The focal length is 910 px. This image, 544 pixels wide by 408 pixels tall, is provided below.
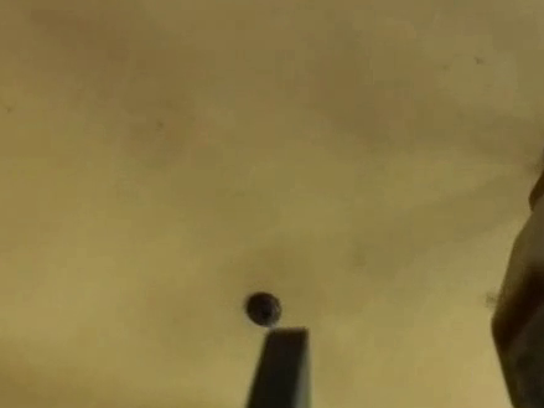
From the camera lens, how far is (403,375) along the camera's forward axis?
13.82 inches

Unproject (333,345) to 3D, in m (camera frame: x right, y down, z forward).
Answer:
(0.025, 0.056, 0.357)

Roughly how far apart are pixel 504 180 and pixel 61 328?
0.20m

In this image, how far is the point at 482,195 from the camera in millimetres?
323

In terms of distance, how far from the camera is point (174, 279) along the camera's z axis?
0.37m

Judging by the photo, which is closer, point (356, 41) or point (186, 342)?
point (356, 41)

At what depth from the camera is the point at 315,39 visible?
0.33 m

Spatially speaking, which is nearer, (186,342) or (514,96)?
(514,96)

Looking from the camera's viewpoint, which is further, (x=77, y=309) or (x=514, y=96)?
(x=77, y=309)

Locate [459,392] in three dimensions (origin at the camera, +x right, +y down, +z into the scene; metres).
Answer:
(0.073, 0.073, 0.345)

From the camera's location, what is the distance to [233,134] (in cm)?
35.0

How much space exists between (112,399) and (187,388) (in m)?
0.04

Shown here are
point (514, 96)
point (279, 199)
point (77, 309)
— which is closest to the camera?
point (514, 96)

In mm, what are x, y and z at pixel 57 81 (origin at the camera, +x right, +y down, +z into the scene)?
(-82, -47, 369)

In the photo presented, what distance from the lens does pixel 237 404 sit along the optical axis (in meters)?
0.38

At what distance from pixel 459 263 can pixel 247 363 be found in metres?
0.10

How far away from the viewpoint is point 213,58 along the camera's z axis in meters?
0.34

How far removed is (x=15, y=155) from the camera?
15.07 inches

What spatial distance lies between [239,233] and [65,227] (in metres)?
0.07

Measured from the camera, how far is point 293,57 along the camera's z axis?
1.100 ft

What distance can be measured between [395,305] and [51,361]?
0.16 m

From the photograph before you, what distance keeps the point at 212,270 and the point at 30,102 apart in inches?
3.82

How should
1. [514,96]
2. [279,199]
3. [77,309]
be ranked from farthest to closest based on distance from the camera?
[77,309] > [279,199] > [514,96]
